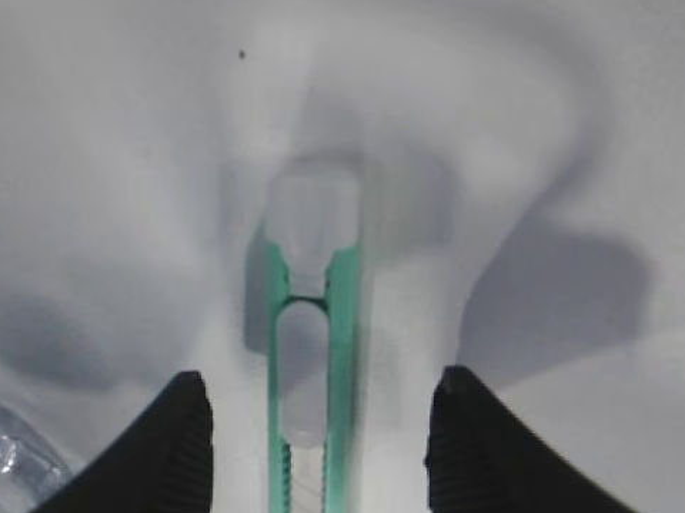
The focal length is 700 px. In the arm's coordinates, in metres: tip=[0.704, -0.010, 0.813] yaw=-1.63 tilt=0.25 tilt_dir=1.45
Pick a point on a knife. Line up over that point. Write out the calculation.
Knife: pixel (311, 428)
Spot straight below the gripper: (316, 382)
Error right in the image ≈ 0.000 m
Error up in the image ≈ -0.010 m
Image right, in the arm's axes = (cos(yaw), sin(yaw)) = (cos(-1.63), sin(-1.63)) = (-0.059, -0.998)
Image up, in the arm's axes = (-sin(yaw), cos(yaw)) = (0.998, -0.059)
Move = error right · image right + error up · image up = 0.000 · (-0.059, -0.998) + (-0.010) · (0.998, -0.059) = (-0.010, 0.001) m
New position = tip + move = (0.704, -0.010) + (-0.010, 0.001) = (0.694, -0.009) m
Distance to move = √((-0.010)² + 0.001²) = 0.010 m
Lined up already (within 0.02 m)? 0.010 < 0.02, so yes
